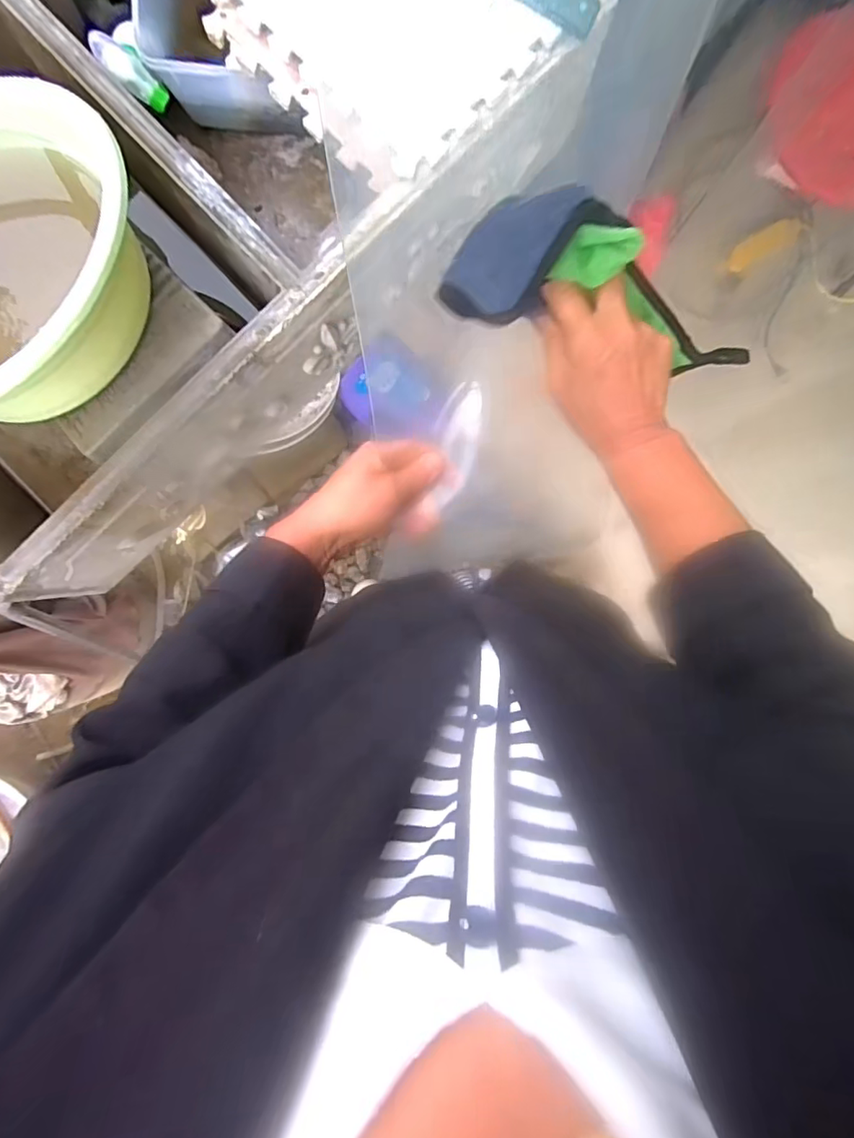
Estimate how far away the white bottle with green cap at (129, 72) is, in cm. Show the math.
Edges: (90, 30), (168, 107)
True size ≈ 12.8 cm
Apparent size = √((168 − 90)² + (107 − 30)²) = 110 px
Focal length ≈ 550 px
Depth = focal length × true size / apparent size = 550 × 12.8 / 110 = 64.0 cm
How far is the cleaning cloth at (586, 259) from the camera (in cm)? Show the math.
Edges: (445, 271), (748, 351)
True size ≈ 21.6 cm
Apparent size = √((748 − 445)² + (351 − 271)²) = 313 px
Depth = focal length × true size / apparent size = 550 × 21.6 / 313 = 38.0 cm
